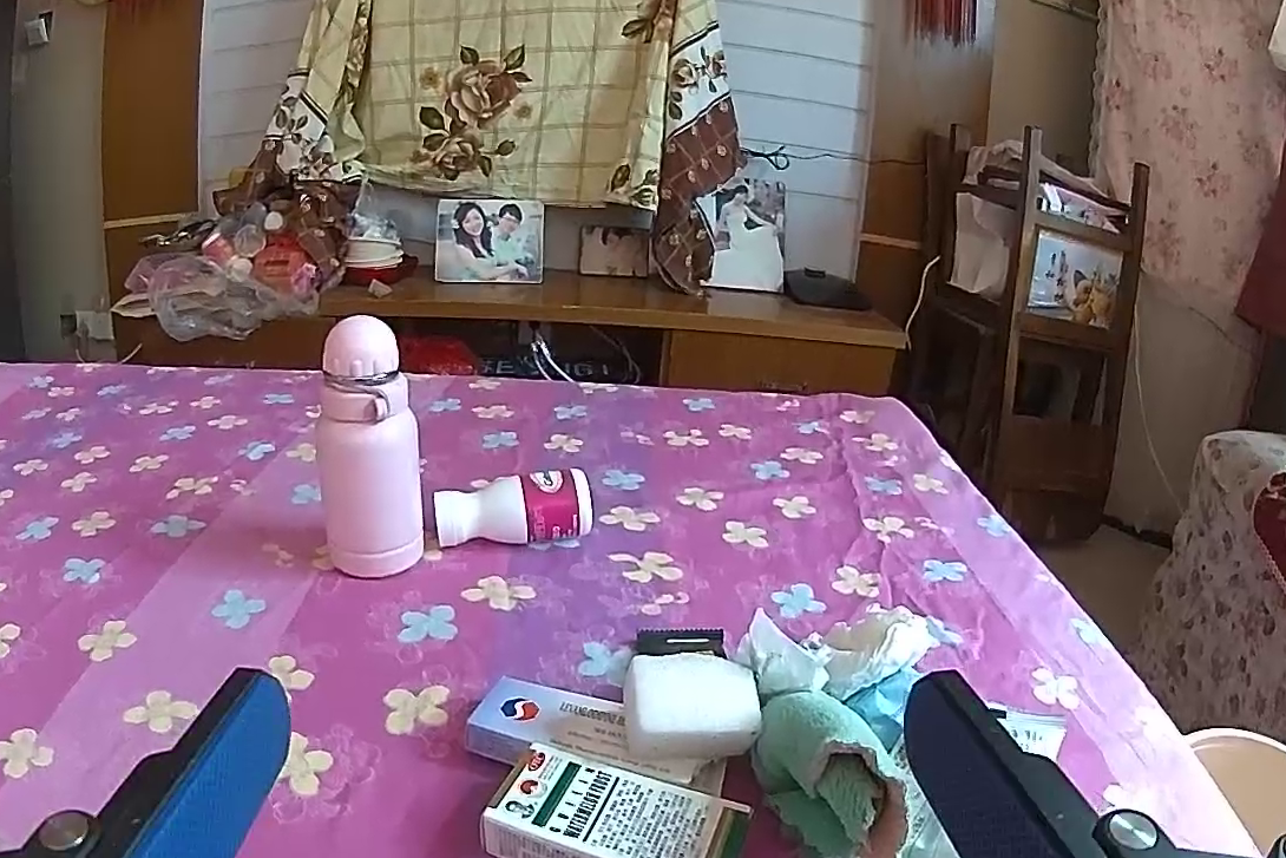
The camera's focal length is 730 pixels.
I'm trying to figure out if the pink flask @ x=367, y=449 or the green cloth @ x=832, y=784 is closer to the camera. Which? Return JSON. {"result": "green cloth"}
What's the straight distance from the pink flask @ x=367, y=449 over to the pink flowered cloth @ x=0, y=593? [mm] Roughly is fine. Return JSON. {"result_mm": 311}
Now determine: the pink label @ x=550, y=496 or the white sponge, which is farther from the camera? Return JSON. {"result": "pink label"}
Estimate, in the real 3D scene, the distance from the green cloth @ x=832, y=784 to the white sponge @ x=688, y=703. [mm] Roughly is fine. Return JSON. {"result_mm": 78}
Determine the physical width of the pink flask @ x=367, y=449. [mm] Roughly is fine. Return JSON. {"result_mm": 65}
